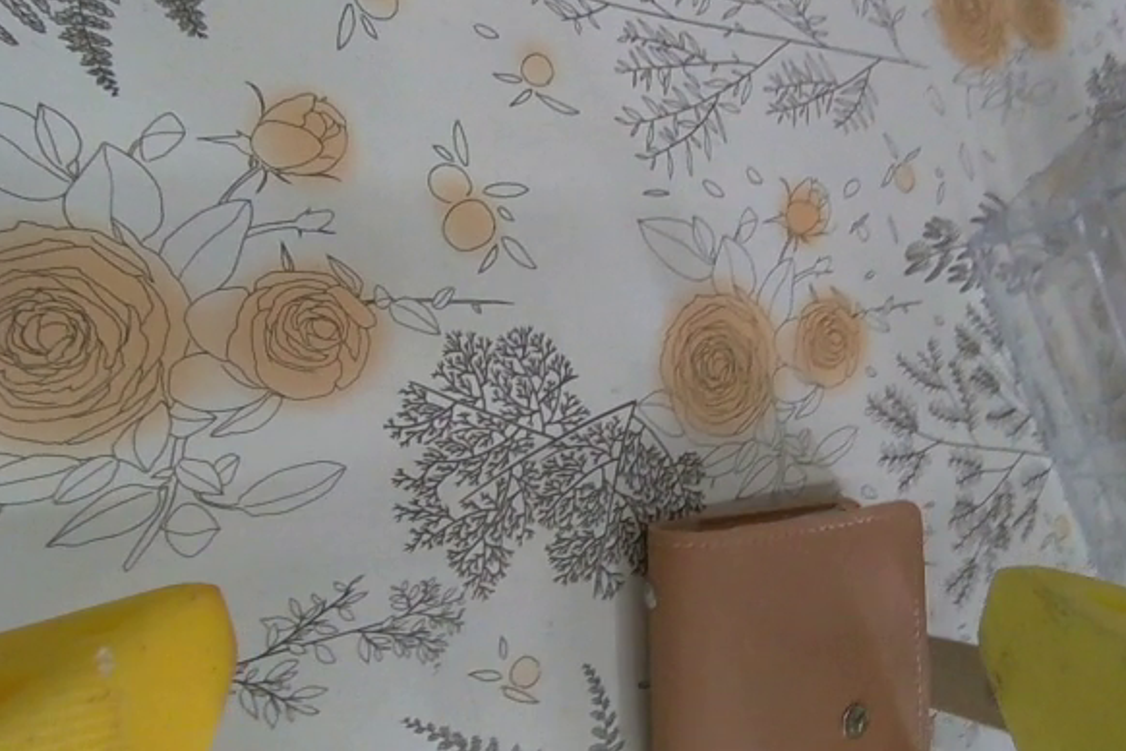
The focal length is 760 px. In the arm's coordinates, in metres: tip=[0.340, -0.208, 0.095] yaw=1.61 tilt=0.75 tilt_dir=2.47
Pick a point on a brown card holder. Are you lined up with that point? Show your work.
Brown card holder: at (788, 631)
Where the gripper would land if it went straight down: (413, 531)
Error right in the image ≈ 0.084 m
Error up in the image ≈ -0.029 m
Image right, in the arm's axes = (cos(yaw), sin(yaw)) = (cos(1.61), sin(1.61)) = (-0.039, 0.999)
Image up, in the arm's axes = (-sin(yaw), cos(yaw)) = (-0.999, -0.039)
Move = error right × image right + error up × image up = 0.084 × (-0.039, 0.999) + (-0.029) × (-0.999, -0.039) = (0.026, 0.085) m
New position = tip + move = (0.340, -0.208) + (0.026, 0.085) = (0.366, -0.123) m
Length of the move = √(0.026² + 0.085²) = 0.089 m
Lined up (within 0.02 m)? 0.089 ≥ 0.02, so no
